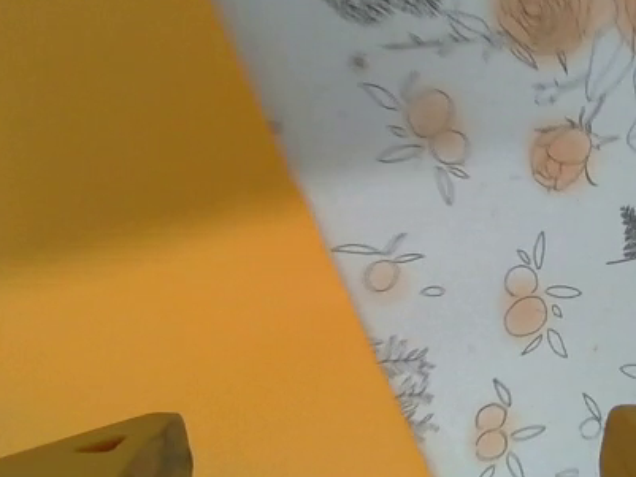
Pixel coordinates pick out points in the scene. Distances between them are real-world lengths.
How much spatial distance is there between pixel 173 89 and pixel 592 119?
108mm

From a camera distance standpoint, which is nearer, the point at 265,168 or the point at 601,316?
the point at 265,168

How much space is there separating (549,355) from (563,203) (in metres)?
0.043

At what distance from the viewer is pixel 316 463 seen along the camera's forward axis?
16.2 centimetres

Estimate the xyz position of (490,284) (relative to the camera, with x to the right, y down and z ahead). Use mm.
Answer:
(46, 12, 163)

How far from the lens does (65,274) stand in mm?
144

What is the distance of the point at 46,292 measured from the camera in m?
0.144

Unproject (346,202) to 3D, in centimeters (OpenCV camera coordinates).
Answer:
(0.7, -0.9, 15.3)

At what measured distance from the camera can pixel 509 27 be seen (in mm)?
153

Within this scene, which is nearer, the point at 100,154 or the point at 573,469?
the point at 100,154

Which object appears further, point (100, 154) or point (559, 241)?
point (559, 241)

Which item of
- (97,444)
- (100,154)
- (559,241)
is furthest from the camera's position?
(559,241)

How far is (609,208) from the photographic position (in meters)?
0.166

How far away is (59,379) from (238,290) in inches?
1.73

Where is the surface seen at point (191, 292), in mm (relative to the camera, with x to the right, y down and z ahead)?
(-29, 12, 150)

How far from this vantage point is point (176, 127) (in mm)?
143

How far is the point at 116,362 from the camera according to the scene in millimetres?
149

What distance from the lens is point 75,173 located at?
0.141 meters

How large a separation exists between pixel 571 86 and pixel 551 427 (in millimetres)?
95

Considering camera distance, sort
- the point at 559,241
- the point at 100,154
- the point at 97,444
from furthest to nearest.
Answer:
the point at 559,241 > the point at 100,154 > the point at 97,444

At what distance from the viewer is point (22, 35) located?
0.135 meters

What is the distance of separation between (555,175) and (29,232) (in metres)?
0.128

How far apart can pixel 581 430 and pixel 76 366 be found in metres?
0.135
